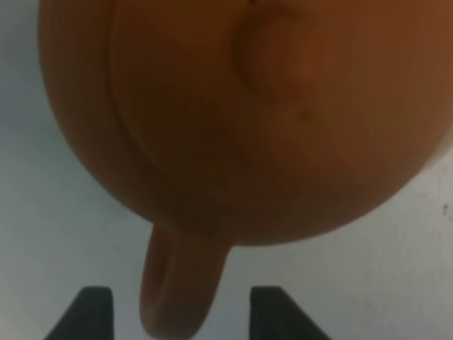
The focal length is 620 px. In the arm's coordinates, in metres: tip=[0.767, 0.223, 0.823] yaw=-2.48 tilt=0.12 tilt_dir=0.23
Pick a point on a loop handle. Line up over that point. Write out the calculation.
Loop handle: at (175, 294)
Going straight down, the gripper lands at: (190, 286)
Gap right in the image ≈ -0.003 m
Gap up in the image ≈ -0.003 m
Image right, in the arm's axes = (cos(yaw), sin(yaw)) = (cos(-2.48), sin(-2.48)) = (-0.789, -0.614)
Image up, in the arm's axes = (-sin(yaw), cos(yaw)) = (0.614, -0.789)
Move = gap right × image right + gap up × image up = -0.003 × (-0.789, -0.614) + (-0.003) × (0.614, -0.789) = (0.001, 0.004) m
Goal = tip + move = (0.767, 0.223) + (0.001, 0.004) = (0.768, 0.227) m
Length of the move = √(0.001² + 0.004²) = 0.004 m
Lined up to begin with (within 0.02 m)? 0.004 < 0.02, so yes
